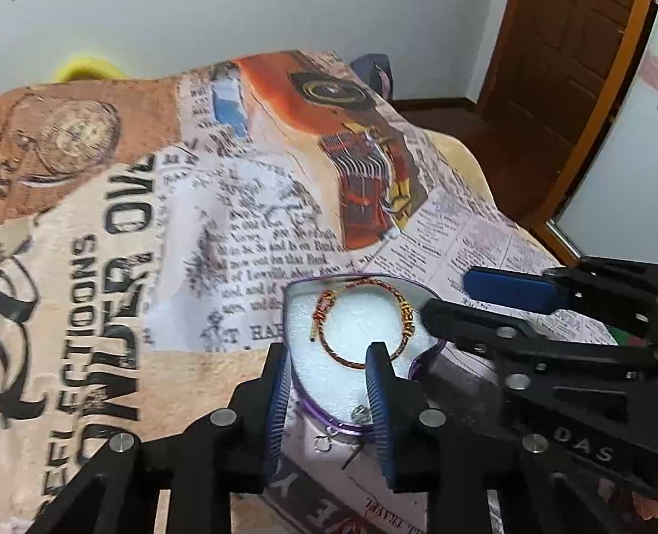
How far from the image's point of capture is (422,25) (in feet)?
4.424

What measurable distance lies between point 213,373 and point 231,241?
0.316 feet

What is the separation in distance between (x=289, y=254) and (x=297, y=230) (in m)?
0.022

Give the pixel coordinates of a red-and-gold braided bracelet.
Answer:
(361, 324)

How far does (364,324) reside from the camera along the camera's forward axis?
0.201 m

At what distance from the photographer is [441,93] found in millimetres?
1787

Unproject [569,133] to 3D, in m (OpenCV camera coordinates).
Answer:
(1.231, -0.689, 1.337)

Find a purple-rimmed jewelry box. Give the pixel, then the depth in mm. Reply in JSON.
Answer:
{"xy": [351, 426], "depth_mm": 154}

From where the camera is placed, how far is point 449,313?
14.1 cm

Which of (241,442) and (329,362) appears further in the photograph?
(329,362)

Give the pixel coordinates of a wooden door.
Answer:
(578, 21)

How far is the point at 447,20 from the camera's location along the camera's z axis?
1374 millimetres

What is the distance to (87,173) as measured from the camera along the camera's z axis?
13.02 inches

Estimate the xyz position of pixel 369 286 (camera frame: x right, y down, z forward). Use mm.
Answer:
(25, 12, 215)

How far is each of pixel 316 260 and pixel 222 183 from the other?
9.6 cm

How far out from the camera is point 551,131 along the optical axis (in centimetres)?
143.6

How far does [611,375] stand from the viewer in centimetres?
8.0

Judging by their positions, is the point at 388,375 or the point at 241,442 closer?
the point at 241,442

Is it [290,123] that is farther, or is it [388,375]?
[290,123]

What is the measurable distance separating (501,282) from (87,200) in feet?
0.970
